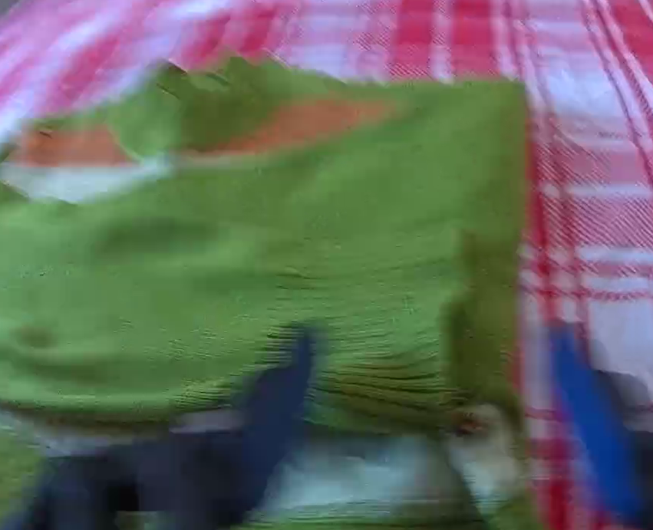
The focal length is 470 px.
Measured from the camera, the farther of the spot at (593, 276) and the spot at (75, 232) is the spot at (75, 232).
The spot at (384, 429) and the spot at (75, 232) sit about 0.172 meters from each other.
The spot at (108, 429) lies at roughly 0.153 meters from the camera.
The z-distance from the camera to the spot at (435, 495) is 0.115 meters.
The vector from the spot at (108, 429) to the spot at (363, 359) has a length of 0.100 meters.
